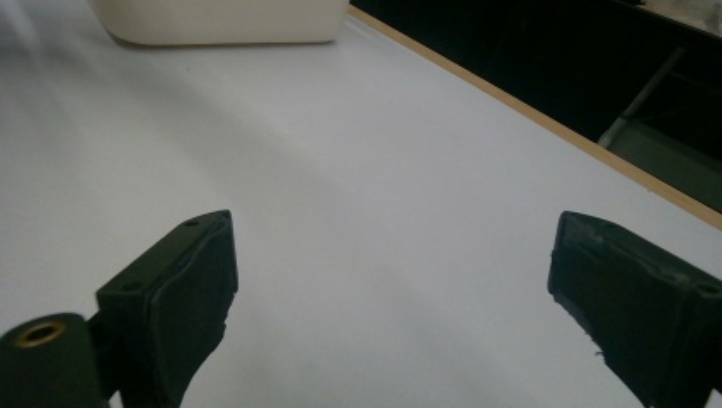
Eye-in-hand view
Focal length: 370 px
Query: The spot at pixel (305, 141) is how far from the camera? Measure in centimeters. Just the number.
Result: 27.1
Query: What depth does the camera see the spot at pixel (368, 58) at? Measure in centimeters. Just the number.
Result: 42.7
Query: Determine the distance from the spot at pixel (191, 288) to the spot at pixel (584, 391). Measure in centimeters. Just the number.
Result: 18.9
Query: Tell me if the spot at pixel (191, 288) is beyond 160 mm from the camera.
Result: nope
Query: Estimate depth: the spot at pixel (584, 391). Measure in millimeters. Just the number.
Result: 175
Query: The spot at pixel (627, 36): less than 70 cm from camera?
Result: nope
